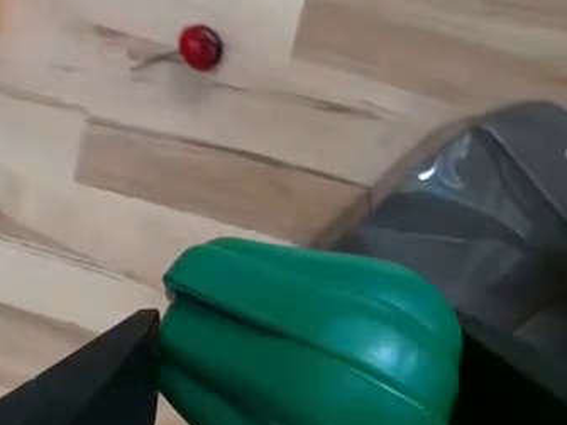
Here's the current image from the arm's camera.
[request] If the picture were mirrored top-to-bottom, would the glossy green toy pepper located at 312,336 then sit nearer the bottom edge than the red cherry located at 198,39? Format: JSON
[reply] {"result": "no"}
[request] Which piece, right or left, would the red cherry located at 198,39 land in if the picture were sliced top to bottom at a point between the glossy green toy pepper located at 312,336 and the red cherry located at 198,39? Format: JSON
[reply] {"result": "left"}
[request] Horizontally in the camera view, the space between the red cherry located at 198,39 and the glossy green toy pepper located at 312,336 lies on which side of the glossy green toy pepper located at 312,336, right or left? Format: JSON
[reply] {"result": "left"}
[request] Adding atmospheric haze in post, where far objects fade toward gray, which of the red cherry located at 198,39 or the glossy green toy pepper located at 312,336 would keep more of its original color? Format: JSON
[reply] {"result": "the glossy green toy pepper"}
